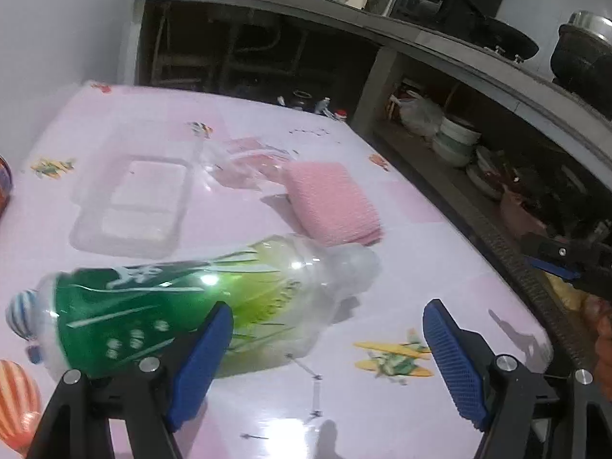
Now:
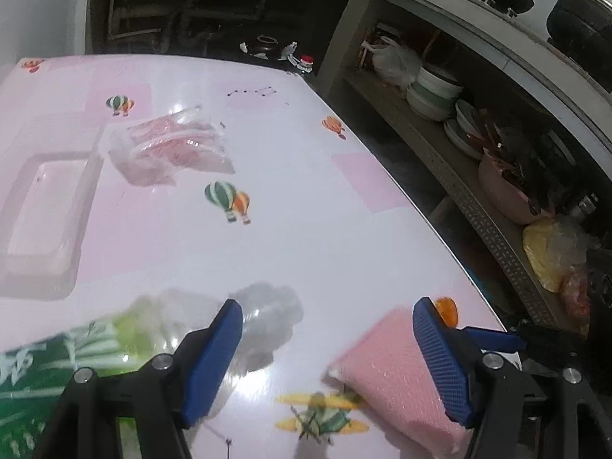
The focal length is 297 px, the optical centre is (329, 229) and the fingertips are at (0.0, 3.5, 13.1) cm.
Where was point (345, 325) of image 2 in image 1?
[405, 296]
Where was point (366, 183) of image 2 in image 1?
[408, 203]
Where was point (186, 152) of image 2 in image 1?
[270, 166]
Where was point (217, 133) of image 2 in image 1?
[291, 157]
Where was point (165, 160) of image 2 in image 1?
[255, 169]
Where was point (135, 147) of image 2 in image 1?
[231, 155]
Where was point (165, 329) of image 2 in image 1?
[300, 253]
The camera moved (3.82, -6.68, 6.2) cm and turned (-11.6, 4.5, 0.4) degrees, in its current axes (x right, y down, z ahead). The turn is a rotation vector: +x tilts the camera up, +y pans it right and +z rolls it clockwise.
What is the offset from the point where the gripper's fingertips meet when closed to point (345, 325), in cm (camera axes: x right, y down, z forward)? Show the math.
Same point in image 1: (405, 296)
Lens distortion: small
Corrected for the turn = (405, 296) rotated by (11.6, -4.5, -0.4) degrees = (379, 234)
Parallax in y = 234 − 325 = -91 px
Pixels from centre = 234 − 229 = 5 px
Depth = (focal length × move down − pixels from centre × move ahead) ÷ parallax = (297 × (-6.68) − 5 × 6.2) ÷ (-91) = (-1983.96 − 31) ÷ (-91) = -2014.96 ÷ (-91) = 22.1 cm
Right of the camera ≈ 1.3 cm
Down from the camera ≈ 7.4 cm
Offset = (right, down, depth) − fingertips = (1.3, 7.4, 22.1) − (0.0, 3.5, 13.1) = (1.3, 3.9, 9.0) cm
If I closed now, would that point be between the fingertips? no
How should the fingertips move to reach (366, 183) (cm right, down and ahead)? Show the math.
Same point in image 1: (408, 203)
Lens distortion: small
Corrected for the turn = (408, 203) rotated by (11.6, -4.5, -0.4) degrees = (386, 141)
Parallax in y = 141 − 183 = -42 px
Pixels from centre = 141 − 229 = -88 px
Depth = (focal length × move down − pixels from centre × move ahead) ÷ parallax = (297 × (-6.68) − (-88) × 6.2) ÷ (-42) = (-1983.96 − (-545.6)) ÷ (-42) = -1438.36 ÷ (-42) = 34.2 cm
Right of the camera = (x − centre x) × depth ÷ focal length = (366 − 329) × 34.2 ÷ 297 = 4.3 cm
Down from the camera = (y − centre y) × depth ÷ focal length = (183 − 229) × 34.2 ÷ 297 = -5.3 cm
Offset = (right, down, depth) − fingertips = (4.3, -5.3, 34.2) − (0.0, 3.5, 13.1) = (4.3, -8.8, 21.1) cm
If I closed now, would that point be between the fingertips? no
